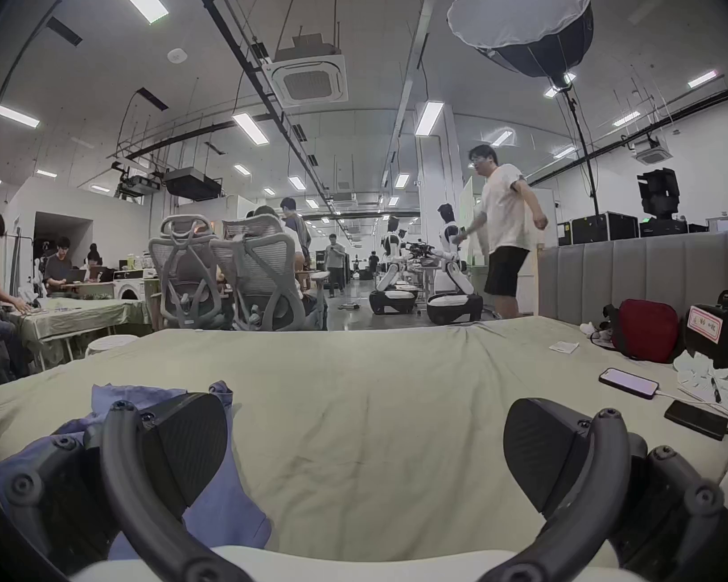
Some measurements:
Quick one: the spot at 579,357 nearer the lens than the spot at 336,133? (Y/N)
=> Y
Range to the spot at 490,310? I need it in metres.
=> Estimated at 3.34 metres.
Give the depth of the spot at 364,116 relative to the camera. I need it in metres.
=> That's 5.43 metres.
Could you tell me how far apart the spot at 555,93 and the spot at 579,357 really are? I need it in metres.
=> 6.86 metres
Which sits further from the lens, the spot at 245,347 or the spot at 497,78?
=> The spot at 497,78 is farther.
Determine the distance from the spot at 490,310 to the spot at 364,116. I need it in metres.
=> Approximately 5.44 metres.
